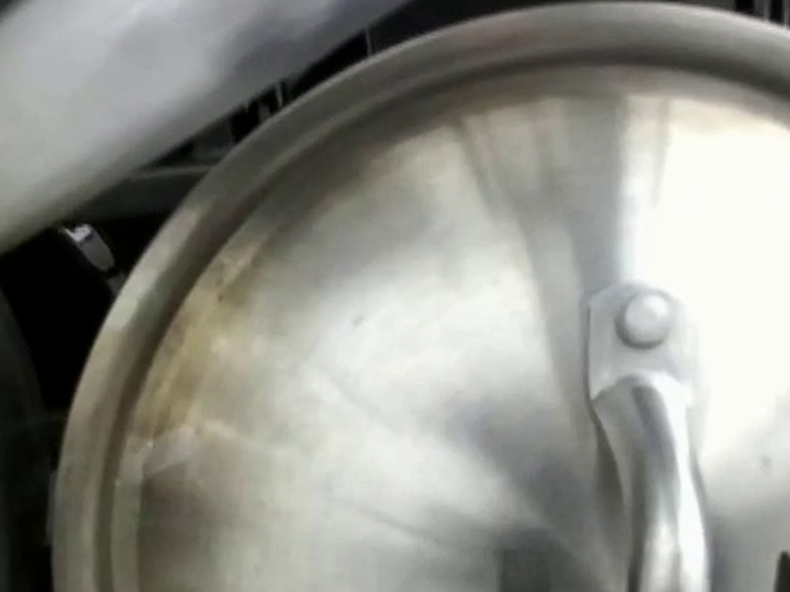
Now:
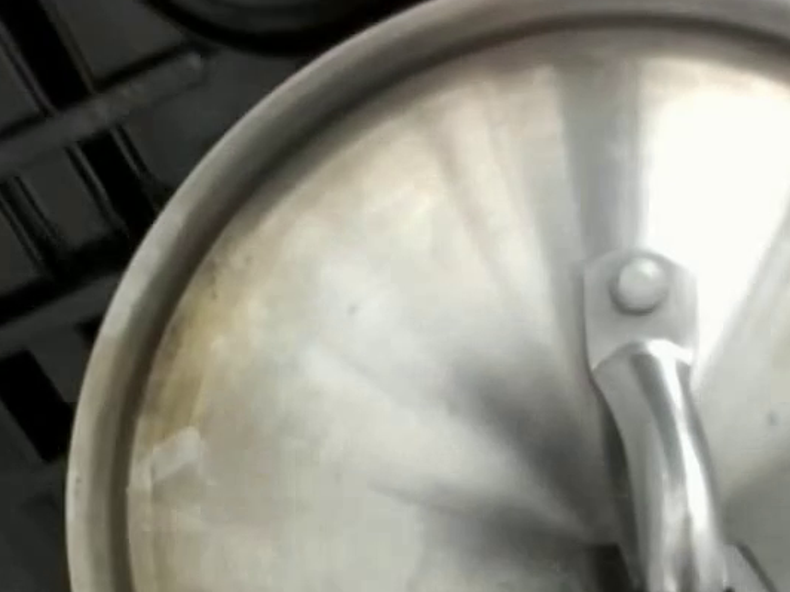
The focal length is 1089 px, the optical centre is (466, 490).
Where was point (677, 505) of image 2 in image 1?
moved
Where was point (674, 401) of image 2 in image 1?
moved
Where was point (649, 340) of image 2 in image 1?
moved
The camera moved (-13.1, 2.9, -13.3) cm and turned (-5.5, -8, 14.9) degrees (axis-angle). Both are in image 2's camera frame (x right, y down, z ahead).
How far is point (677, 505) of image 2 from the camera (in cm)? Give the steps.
In image 1: it moved, so can't triangulate
Depth ≈ 15.3 cm
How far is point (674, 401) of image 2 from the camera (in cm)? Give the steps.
In image 1: it moved, so can't triangulate
Depth ≈ 16.3 cm
